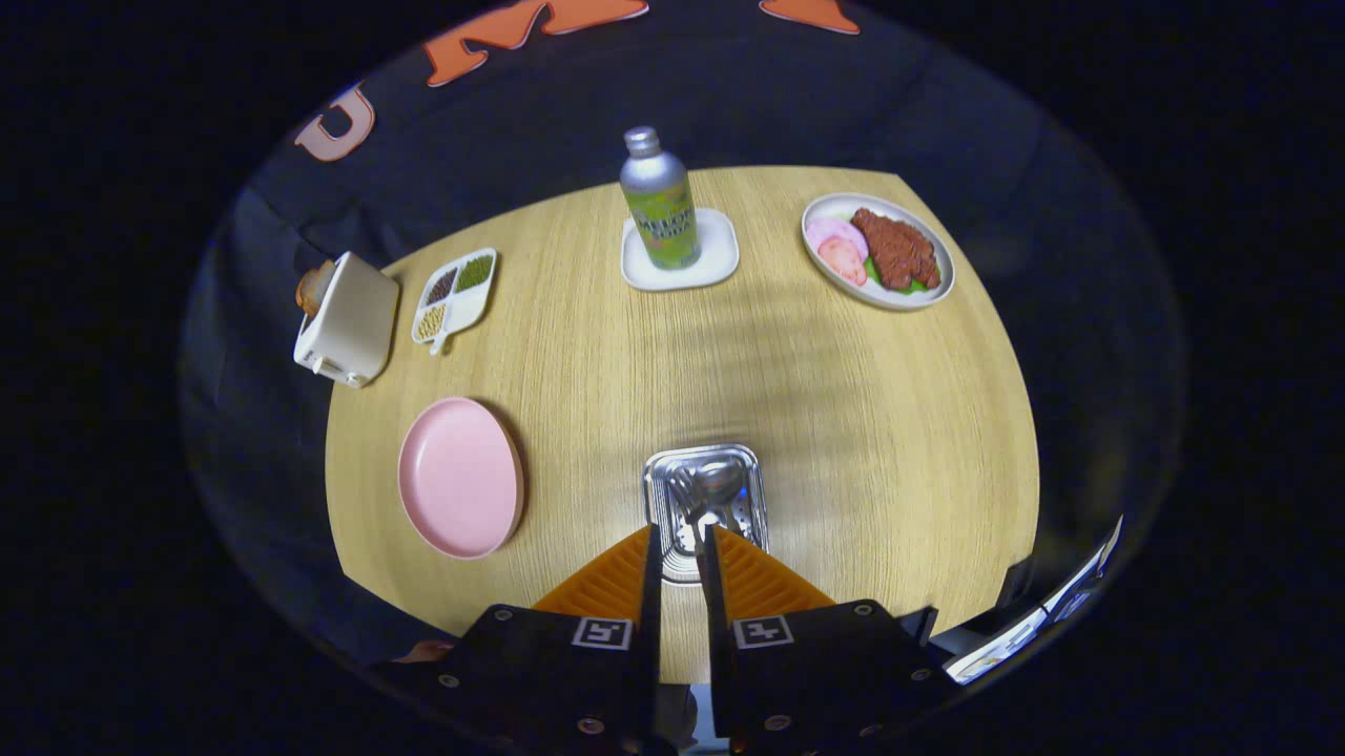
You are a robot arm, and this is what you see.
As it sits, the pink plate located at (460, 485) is 0.018 meters tall.
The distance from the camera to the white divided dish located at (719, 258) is 0.376 meters.
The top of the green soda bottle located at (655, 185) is 0.198 meters above the table.
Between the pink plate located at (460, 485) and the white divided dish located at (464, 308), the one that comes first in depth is the pink plate.
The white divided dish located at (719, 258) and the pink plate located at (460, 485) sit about 0.431 meters from each other.
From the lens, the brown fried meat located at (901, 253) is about 0.311 meters away.
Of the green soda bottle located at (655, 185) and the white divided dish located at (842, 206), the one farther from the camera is the white divided dish.
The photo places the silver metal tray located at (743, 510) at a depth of 0.283 meters.
